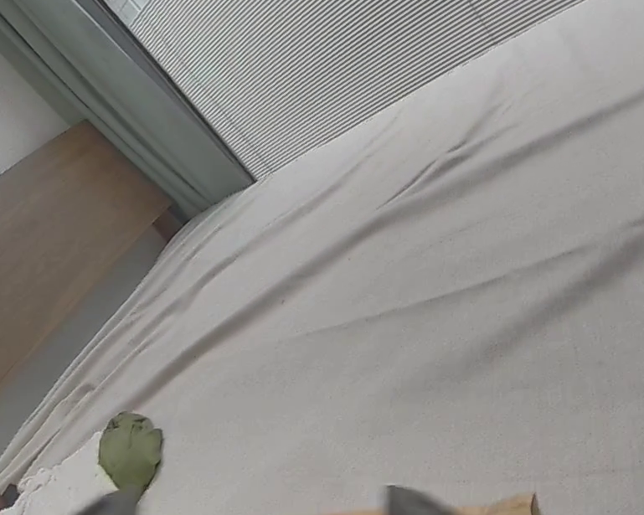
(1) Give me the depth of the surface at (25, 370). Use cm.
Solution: 86.3 centimetres.
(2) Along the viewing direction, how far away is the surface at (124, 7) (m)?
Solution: 1.074 metres.
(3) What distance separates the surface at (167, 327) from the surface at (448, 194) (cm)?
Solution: 47.6 centimetres.
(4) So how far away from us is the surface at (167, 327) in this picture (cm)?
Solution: 66.9 centimetres.
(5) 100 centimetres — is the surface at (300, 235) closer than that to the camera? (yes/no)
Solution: Yes.
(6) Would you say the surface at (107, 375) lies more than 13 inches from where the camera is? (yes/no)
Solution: Yes.
